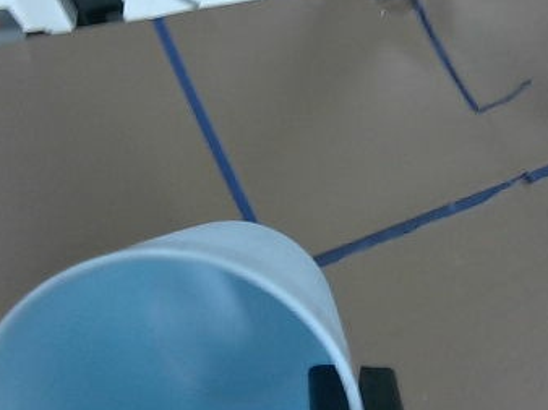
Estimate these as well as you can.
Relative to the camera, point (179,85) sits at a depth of 23.0 inches.
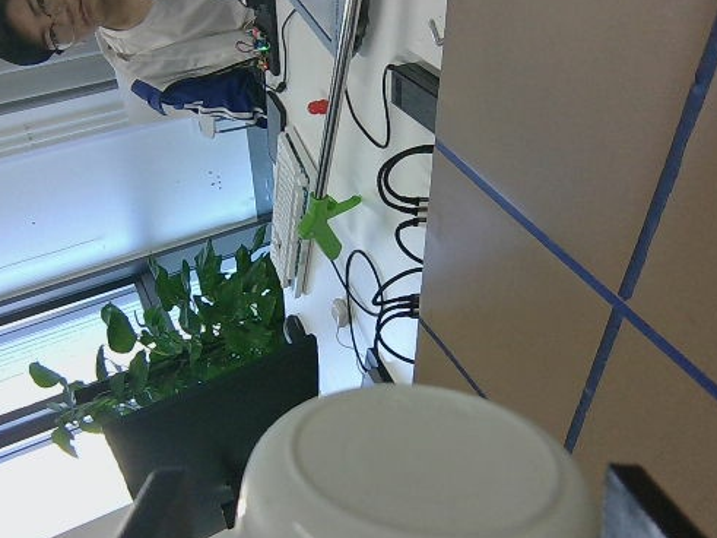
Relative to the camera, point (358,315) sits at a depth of 48.1 inches.
